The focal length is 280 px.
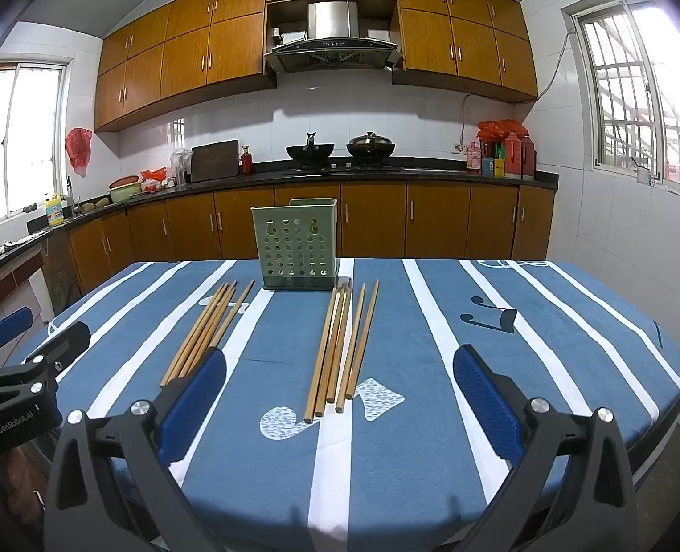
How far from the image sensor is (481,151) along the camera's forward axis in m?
1.813

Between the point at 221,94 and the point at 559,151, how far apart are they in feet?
8.388

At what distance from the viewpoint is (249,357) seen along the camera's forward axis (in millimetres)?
303

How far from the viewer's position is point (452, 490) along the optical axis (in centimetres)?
14.5

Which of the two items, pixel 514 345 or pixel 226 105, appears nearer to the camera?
pixel 514 345

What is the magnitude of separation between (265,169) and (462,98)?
1.717m

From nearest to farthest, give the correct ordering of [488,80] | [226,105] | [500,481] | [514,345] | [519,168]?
[500,481]
[514,345]
[488,80]
[519,168]
[226,105]

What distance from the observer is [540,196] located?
1.490m

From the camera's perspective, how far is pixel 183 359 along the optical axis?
0.932 ft

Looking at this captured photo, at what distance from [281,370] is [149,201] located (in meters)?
1.797

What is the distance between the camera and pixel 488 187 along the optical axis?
1.487 metres

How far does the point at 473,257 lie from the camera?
1.671m

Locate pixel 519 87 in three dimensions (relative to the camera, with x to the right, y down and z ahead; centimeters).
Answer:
(134.7, -141.7, 134.7)

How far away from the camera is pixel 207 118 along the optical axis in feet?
5.821

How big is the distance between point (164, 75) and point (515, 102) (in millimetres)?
2812

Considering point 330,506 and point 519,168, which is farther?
point 519,168

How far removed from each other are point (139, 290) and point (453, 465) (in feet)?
1.989

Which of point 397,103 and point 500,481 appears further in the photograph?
point 397,103

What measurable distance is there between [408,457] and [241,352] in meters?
0.224

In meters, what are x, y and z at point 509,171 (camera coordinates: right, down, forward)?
(1.260, -0.775, 1.651)

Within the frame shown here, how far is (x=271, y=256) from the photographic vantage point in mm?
446

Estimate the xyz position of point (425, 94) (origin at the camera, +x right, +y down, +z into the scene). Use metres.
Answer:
(0.676, -1.430, 1.738)

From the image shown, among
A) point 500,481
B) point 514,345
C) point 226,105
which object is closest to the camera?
point 500,481
